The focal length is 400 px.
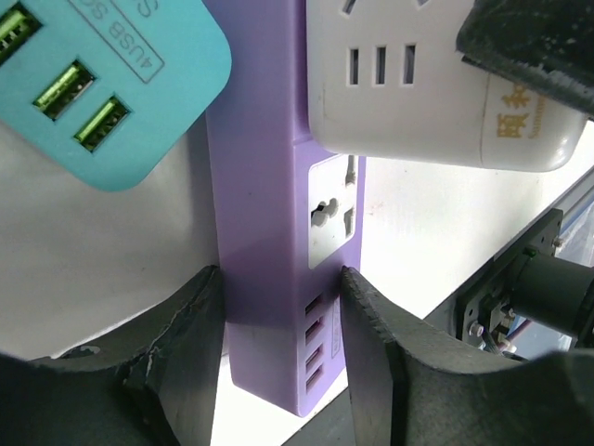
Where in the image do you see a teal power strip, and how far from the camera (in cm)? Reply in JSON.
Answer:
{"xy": [166, 84], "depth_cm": 8.9}

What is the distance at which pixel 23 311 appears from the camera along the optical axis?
11.2 cm

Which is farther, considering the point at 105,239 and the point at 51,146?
the point at 105,239

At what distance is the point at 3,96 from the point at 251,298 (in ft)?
0.28

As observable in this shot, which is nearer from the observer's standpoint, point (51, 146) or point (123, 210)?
point (51, 146)

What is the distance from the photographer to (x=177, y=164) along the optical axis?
0.13 m

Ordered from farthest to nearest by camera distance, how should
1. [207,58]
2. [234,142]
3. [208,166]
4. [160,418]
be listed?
1. [208,166]
2. [234,142]
3. [207,58]
4. [160,418]

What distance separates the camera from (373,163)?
0.20 metres

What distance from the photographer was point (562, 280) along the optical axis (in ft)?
1.14

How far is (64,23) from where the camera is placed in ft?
0.24

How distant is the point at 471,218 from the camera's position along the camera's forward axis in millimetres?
296

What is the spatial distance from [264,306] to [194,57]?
77mm

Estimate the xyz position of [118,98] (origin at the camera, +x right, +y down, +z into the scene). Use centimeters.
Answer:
(-3.8, -2.7, 8.3)

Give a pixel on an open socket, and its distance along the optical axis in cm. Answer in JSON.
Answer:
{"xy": [331, 214], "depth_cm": 12.9}

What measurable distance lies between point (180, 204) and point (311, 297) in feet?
0.18

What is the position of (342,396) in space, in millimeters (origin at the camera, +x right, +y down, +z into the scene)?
(27, 107, 248)

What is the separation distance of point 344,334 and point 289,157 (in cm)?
6.1

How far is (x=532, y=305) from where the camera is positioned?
35.8 centimetres

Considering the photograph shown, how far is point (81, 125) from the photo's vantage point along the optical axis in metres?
0.08
